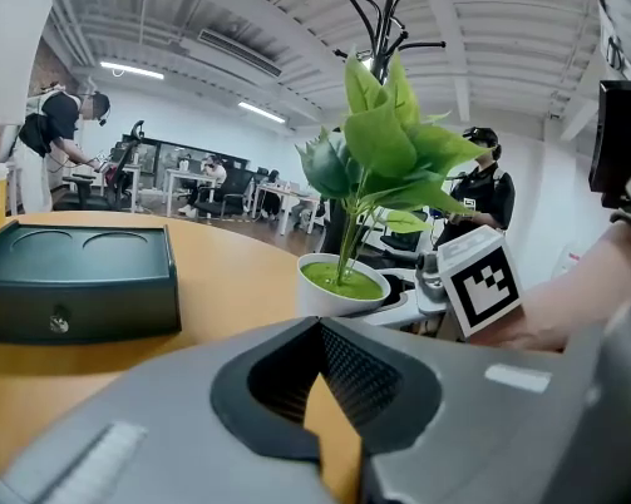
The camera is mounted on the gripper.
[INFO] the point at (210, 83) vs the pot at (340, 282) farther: The point at (210, 83)
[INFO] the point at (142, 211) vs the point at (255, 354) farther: The point at (142, 211)
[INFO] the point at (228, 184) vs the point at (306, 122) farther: The point at (306, 122)
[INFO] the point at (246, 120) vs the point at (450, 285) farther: The point at (246, 120)
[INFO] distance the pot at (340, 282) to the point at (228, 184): 8.7 feet
